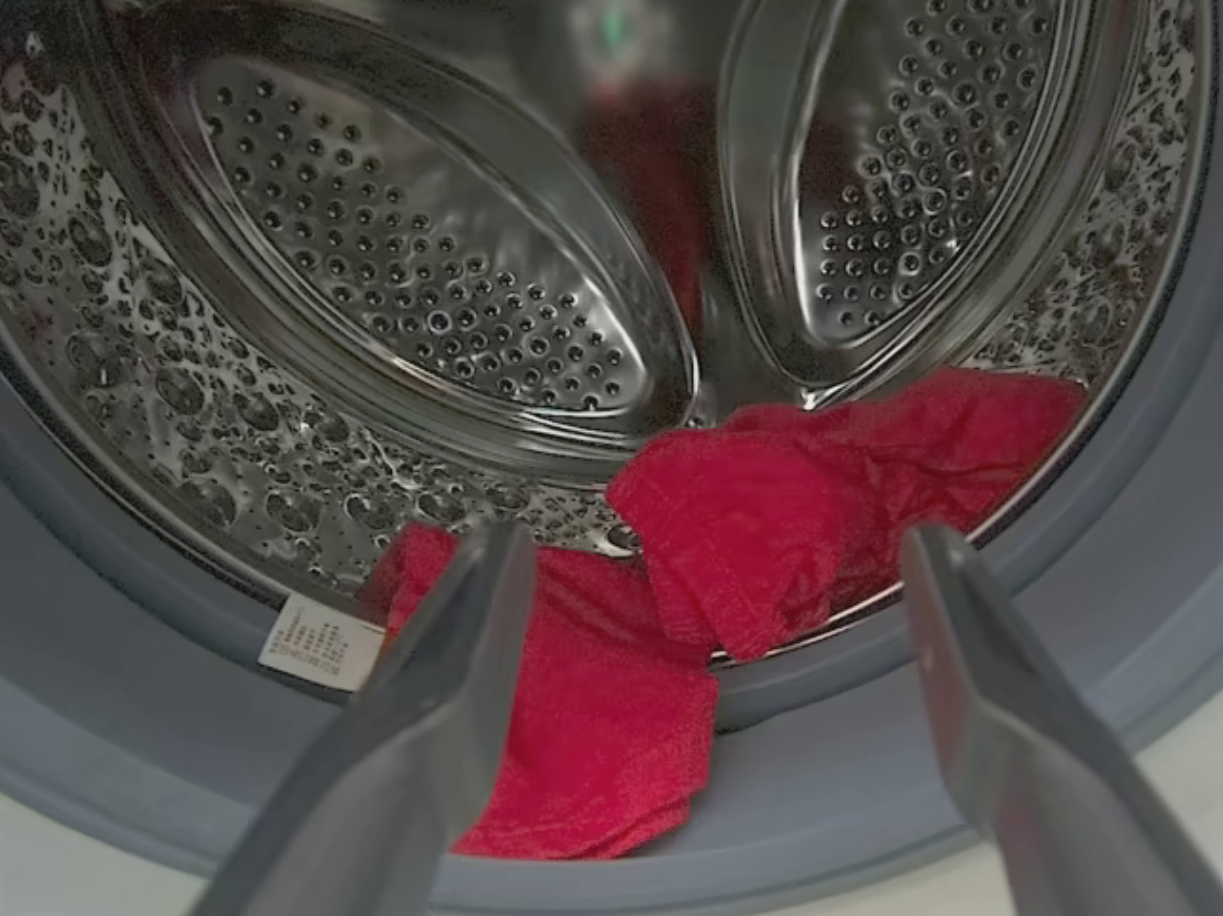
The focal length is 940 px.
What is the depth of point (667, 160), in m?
0.470
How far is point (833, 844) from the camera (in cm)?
20.2
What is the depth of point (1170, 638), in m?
0.179
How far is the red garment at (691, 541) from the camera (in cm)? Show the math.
Actual size ≈ 7.5 cm
Endpoints: (621, 472), (790, 640)
Apparent size = sqrt((790 - 621)^2 + (640 - 472)^2) = 238 px
Depth = focal length * actual size / apparent size = 940 * 7.5 / 238 = 29.6 cm
